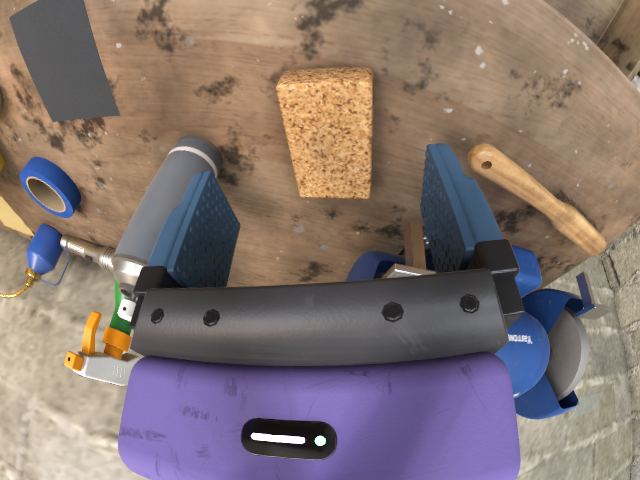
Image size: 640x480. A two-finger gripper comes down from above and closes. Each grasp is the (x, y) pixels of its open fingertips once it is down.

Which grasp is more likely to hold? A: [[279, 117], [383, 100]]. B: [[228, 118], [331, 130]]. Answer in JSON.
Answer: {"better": "A", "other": "finger_hits_object"}

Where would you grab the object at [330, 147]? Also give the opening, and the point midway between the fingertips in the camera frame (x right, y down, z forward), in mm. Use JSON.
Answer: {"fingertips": [[280, 133], [386, 132]], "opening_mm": 84, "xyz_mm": [10, -85, 222]}

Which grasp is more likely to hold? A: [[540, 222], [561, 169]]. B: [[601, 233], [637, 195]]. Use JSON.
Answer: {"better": "A", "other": "slips"}

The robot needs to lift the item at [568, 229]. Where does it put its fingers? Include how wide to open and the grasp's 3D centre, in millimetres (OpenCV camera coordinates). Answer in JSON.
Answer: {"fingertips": [[528, 213], [576, 178]], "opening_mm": 68, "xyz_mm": [235, -44, 234]}

